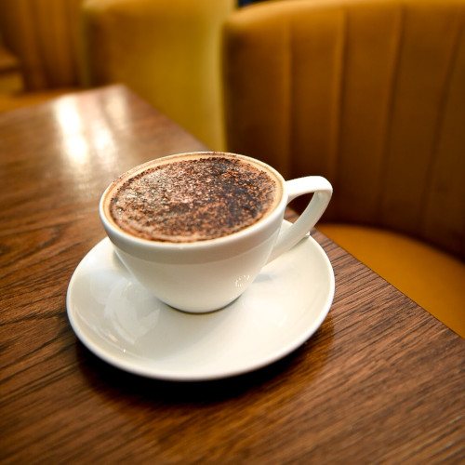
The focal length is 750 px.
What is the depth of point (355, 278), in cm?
46.5
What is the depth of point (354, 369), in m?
0.403
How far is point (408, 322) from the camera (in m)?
0.428
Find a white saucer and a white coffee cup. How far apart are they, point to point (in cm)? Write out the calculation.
White saucer: at (204, 334), depth ≈ 41.9 cm
White coffee cup: at (219, 255), depth ≈ 39.5 cm
Gap in the image plane ≈ 4.5 cm
Depth gap = 41.9 - 39.5 = 2.4 cm
Total distance = sqrt(gap in the image plane^2 + depth gap^2) = sqrt(4.5^2 + 2.4^2) = 5.1 cm
